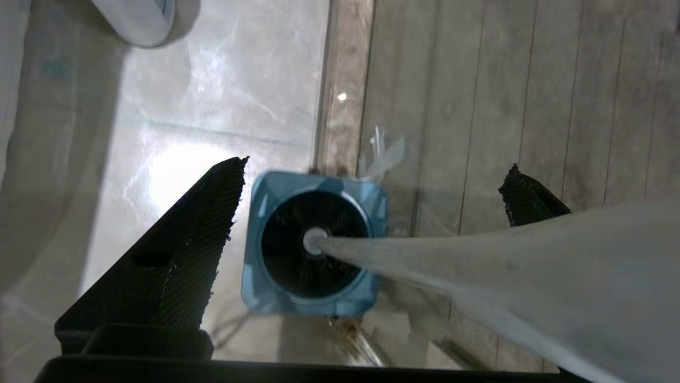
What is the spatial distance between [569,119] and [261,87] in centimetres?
44.1

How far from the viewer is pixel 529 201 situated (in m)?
0.109

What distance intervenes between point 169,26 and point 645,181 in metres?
0.716

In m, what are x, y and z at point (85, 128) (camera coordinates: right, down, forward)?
(-0.277, -0.067, 0.367)

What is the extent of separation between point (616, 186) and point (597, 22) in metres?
0.252

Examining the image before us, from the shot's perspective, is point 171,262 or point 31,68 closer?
point 171,262

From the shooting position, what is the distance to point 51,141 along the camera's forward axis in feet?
1.179

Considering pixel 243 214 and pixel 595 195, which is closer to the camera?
pixel 243 214

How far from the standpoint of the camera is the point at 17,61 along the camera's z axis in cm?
34.7

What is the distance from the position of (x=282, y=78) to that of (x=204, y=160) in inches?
5.24

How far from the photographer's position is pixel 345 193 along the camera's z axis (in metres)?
0.250

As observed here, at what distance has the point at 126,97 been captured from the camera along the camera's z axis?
1.232 ft

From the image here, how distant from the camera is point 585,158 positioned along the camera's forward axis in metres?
0.513

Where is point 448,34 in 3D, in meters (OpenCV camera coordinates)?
(0.134, -0.197, 0.432)

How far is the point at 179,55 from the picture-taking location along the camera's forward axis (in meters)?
0.387

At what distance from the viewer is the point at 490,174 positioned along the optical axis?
1.514 feet

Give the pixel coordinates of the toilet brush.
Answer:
(478,276)

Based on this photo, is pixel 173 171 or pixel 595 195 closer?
pixel 173 171
